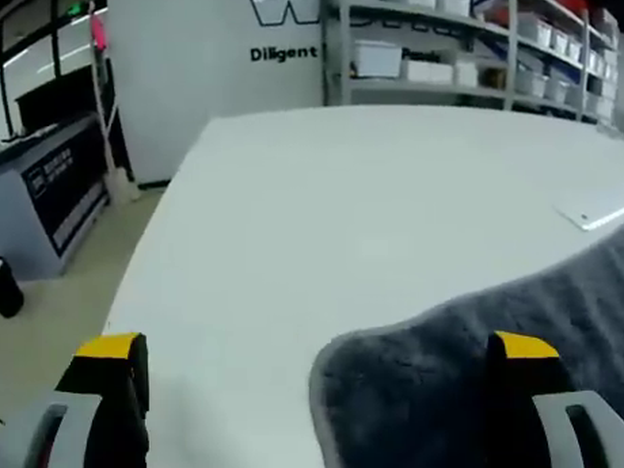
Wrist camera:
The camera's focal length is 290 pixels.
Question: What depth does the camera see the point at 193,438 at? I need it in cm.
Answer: 10.3 cm

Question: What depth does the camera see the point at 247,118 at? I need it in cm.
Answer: 62.5 cm

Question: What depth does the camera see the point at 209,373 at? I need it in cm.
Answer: 13.4 cm

